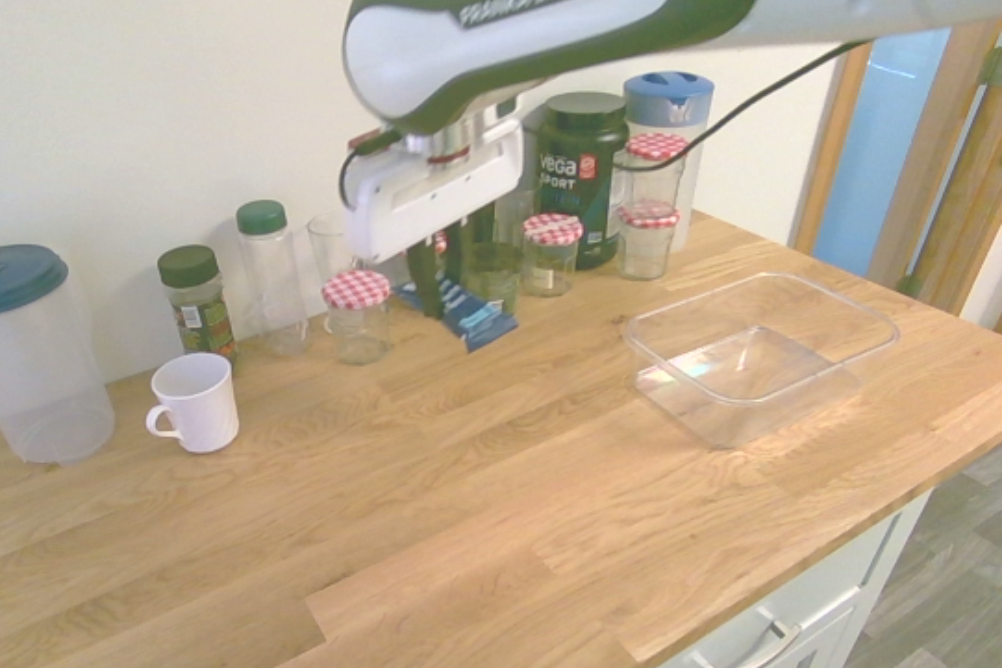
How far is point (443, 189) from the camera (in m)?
0.634
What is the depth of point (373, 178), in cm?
57.5
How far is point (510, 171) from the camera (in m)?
0.686
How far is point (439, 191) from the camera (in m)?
0.632
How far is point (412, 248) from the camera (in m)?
0.668
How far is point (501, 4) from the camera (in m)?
0.379
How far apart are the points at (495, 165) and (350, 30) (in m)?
0.250
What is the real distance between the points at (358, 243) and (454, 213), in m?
0.106
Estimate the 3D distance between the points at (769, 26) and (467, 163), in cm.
33.2
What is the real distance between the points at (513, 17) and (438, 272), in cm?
31.9
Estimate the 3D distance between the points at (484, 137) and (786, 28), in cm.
31.5
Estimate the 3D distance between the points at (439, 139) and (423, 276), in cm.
14.0
